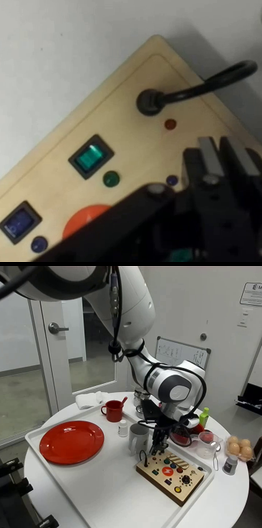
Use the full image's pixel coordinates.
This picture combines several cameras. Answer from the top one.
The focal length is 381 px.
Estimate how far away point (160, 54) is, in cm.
19.3
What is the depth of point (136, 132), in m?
0.198
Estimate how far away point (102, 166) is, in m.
0.201
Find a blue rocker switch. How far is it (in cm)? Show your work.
Position in the image: (19, 222)
Edges: (11, 213), (29, 232)
Size in the image = sqrt((29 - 11)^2 + (232 - 213)^2) = 26 px
Actual size: about 1.4 cm
Depth = focal length * actual size / size in the image = 381 * 1.4 / 26 = 20.5 cm
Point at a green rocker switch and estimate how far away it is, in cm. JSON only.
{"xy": [91, 156], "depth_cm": 19.8}
